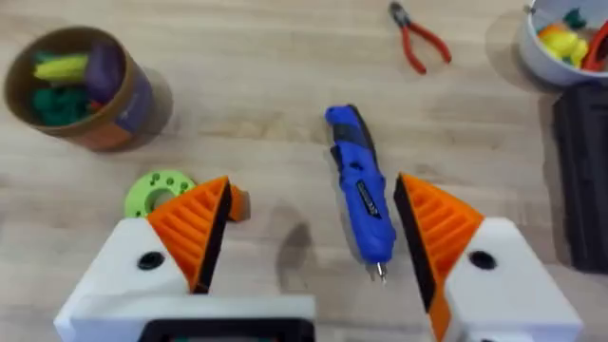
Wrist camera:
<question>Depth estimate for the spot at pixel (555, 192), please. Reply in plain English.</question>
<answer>From where the picture was taken, the spot at pixel (555, 192) is about 44.3 centimetres away.</answer>
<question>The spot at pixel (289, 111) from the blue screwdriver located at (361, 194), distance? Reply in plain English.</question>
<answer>The straight-line distance between the spot at pixel (289, 111) and the blue screwdriver located at (361, 194) is 16.2 centimetres.</answer>
